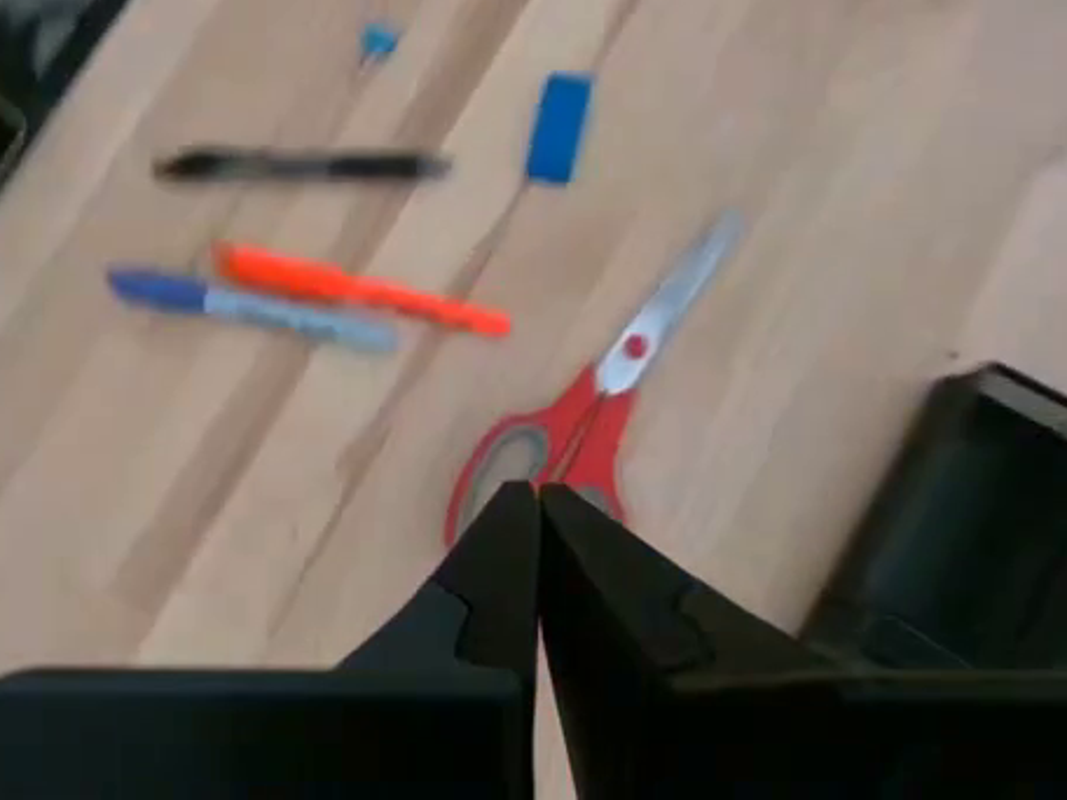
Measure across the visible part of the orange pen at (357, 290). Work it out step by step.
True size ≈ 13.8 cm
Edge pixels: (218, 259), (508, 324)
Size in pixels = √((508 - 218)² + (324 - 259)²) = 297 px
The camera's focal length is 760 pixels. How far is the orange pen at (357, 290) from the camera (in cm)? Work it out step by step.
Distance = focal length · true size / size in pixels = 760 · 13.8 / 297 = 35.3 cm
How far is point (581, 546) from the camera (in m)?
0.082
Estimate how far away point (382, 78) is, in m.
0.360
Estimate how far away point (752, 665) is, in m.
0.058
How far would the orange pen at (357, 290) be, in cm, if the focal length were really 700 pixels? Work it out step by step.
Distance = focal length · true size / size in pixels = 700 · 13.8 / 297 = 32.5 cm
